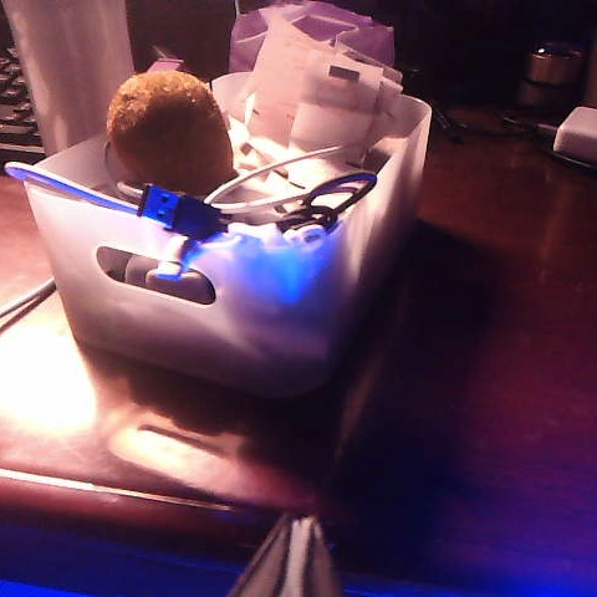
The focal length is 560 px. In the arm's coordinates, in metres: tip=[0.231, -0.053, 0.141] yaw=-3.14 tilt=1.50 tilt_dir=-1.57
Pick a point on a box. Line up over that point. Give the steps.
Box: at (271, 336)
Going straight down, the gripper lands: below the picture
Gap right in the picture ≈ -0.029 m
Gap up in the picture ≈ 0.140 m
Picture right, in the arm's axes = (cos(yaw), sin(yaw)) = (cos(-3.14), sin(-3.14)) = (-1.000, -0.002)
Picture up, in the arm's axes = (-sin(yaw), cos(yaw)) = (0.002, -1.000)
Move = gap right * picture right + gap up * picture up = -0.029 * (-1.000, -0.002) + 0.140 * (0.002, -1.000) = (0.029, -0.140) m
New position = tip + move = (0.231, -0.053) + (0.029, -0.140) = (0.260, -0.193) m
Distance to move = sqrt(0.029^2 + (-0.140)^2) = 0.143 m
Already lined up (within 0.02 m)? 0.143 >= 0.02, so no
